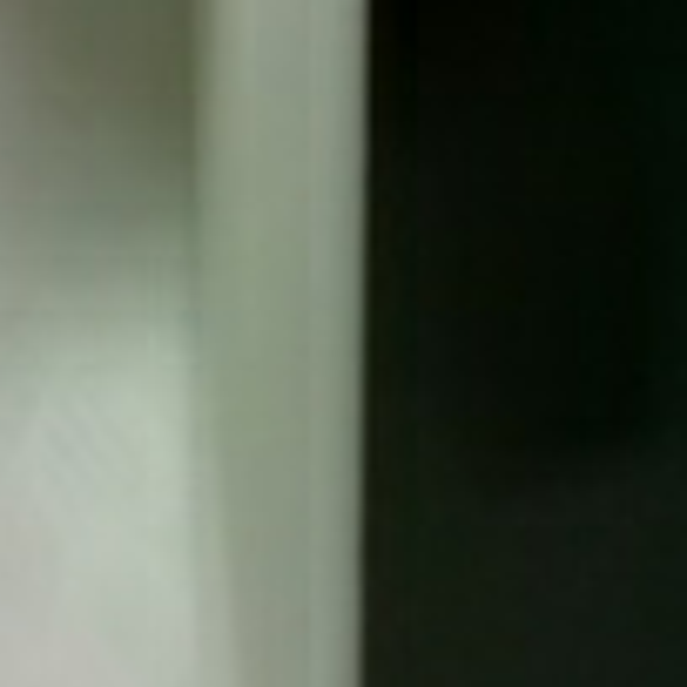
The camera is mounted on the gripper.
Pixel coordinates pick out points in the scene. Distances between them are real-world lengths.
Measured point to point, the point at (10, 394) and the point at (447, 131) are 3.8 cm apart.
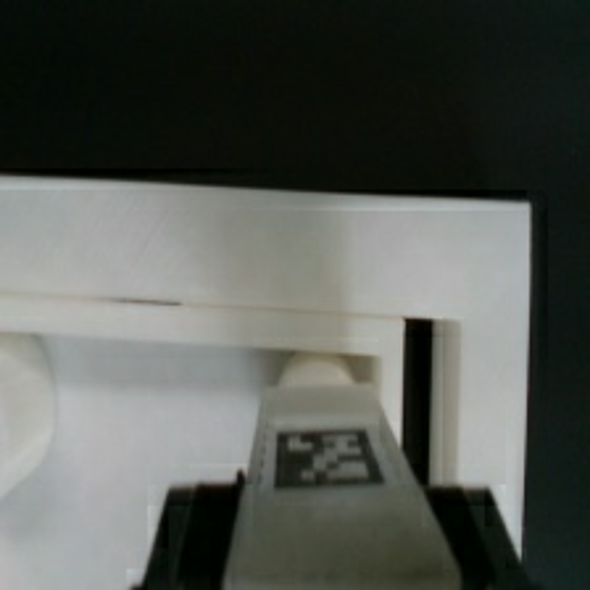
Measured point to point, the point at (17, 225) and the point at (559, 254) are 17.7 cm apart.
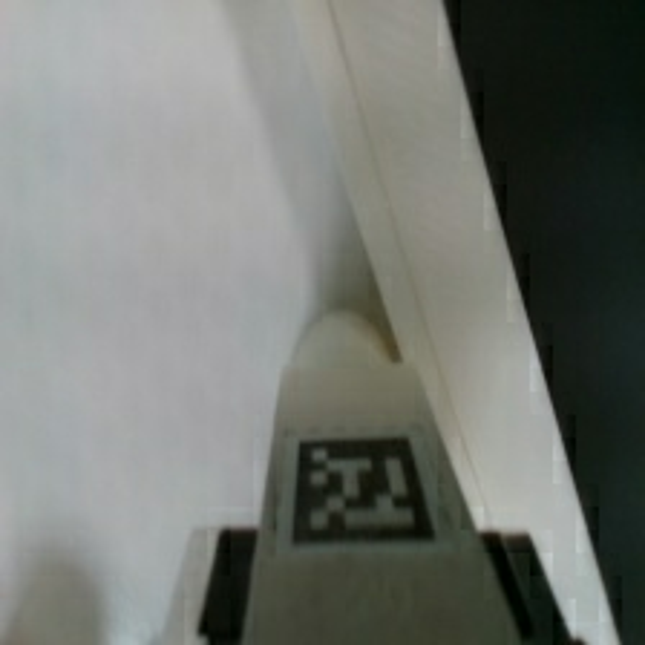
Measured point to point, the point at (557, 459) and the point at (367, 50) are 7.2 cm apart.
